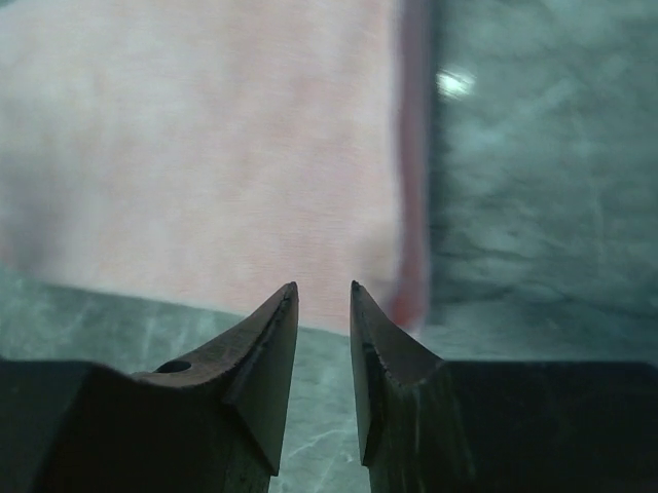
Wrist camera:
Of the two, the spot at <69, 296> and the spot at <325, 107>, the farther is the spot at <69, 296>.
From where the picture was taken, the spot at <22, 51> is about 25 cm away.
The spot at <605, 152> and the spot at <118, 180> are 24 cm apart.
